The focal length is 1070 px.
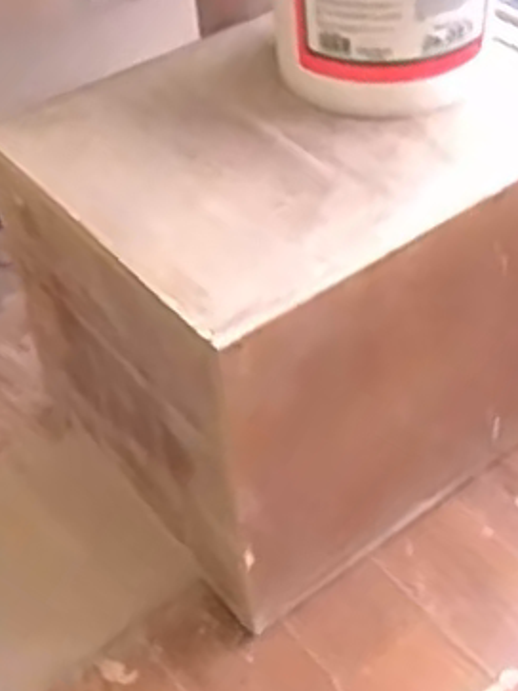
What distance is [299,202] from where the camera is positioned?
1.133 metres

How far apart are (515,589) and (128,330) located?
1.980 ft

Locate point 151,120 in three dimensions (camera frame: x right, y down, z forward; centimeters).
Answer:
(-12.3, -25.9, 123.1)

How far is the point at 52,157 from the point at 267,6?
0.360 m

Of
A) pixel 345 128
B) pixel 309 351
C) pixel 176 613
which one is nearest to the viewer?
pixel 309 351

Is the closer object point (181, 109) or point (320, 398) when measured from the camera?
point (320, 398)

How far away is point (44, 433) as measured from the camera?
1611mm

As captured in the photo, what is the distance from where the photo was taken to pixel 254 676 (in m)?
1.306

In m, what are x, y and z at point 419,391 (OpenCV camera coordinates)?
(0.194, 0.054, 1.285)

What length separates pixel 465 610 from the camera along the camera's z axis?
1.357 m

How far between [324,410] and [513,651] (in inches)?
16.67

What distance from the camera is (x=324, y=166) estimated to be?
3.907 feet

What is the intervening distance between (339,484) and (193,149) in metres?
0.420

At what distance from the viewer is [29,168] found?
47.18 inches

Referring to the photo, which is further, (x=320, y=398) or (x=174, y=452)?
(x=174, y=452)

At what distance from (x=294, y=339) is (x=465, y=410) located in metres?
0.424

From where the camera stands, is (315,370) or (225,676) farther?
(225,676)

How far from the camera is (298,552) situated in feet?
4.219

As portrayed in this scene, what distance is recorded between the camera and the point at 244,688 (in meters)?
1.296

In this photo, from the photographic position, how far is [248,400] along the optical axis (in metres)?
1.079

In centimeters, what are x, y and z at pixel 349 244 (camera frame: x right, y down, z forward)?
(9.3, -10.4, 109.0)

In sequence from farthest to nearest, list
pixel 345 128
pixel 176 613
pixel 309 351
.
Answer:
pixel 176 613 → pixel 345 128 → pixel 309 351

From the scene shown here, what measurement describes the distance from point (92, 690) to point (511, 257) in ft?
2.349
